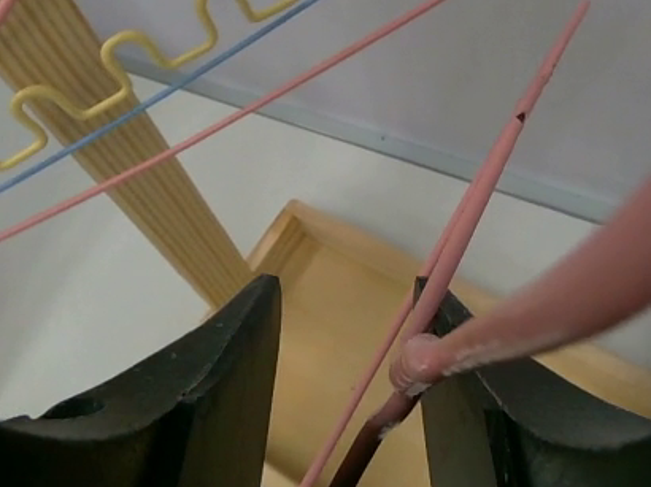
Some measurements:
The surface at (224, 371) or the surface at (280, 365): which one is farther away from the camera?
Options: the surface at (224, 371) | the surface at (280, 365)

the surface at (280, 365)

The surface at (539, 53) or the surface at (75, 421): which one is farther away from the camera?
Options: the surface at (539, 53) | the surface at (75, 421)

the surface at (539, 53)

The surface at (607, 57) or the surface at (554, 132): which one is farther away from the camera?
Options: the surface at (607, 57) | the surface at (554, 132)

the surface at (554, 132)

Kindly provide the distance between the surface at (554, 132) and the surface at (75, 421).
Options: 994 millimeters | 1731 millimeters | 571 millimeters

571 millimeters

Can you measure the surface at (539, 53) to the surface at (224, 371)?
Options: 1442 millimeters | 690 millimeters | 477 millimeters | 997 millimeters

477 millimeters

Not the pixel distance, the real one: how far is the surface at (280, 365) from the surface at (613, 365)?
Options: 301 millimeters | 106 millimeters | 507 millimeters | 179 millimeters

301 millimeters

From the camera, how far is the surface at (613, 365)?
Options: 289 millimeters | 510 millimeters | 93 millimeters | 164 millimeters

510 millimeters

